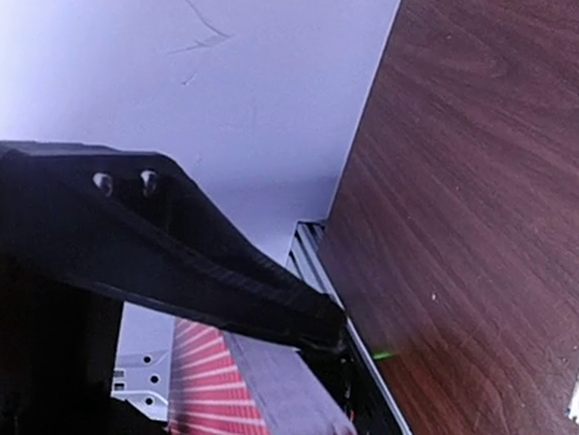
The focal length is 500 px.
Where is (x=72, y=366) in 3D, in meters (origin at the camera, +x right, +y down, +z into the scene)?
(-0.068, 0.044, 0.141)

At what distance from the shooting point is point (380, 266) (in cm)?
43.4

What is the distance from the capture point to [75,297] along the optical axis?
13.4 centimetres

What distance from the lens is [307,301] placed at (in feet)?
0.353

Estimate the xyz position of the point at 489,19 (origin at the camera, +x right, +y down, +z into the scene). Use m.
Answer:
(0.137, -0.143, 0.317)

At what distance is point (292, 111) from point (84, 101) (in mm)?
225

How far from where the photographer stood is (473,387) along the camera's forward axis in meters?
0.303

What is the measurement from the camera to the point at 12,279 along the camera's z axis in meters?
0.106

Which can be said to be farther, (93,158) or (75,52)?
(75,52)

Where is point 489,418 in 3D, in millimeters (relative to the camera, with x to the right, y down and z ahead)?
(126, 129, 284)

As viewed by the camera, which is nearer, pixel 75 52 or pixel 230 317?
pixel 230 317

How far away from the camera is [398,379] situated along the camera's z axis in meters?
0.389

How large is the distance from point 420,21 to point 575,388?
32.5cm

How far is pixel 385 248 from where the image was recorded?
43.0 cm

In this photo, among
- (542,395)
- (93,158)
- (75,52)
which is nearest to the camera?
(93,158)

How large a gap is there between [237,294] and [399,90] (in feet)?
1.203

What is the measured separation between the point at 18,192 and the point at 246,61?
0.435 m

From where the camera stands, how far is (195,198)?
13.9 cm

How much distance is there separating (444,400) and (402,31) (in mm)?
319

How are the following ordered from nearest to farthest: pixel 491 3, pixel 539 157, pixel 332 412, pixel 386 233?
1. pixel 332 412
2. pixel 539 157
3. pixel 491 3
4. pixel 386 233

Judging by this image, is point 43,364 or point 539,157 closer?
point 43,364

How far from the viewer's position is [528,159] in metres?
0.277

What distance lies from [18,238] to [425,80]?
0.360m
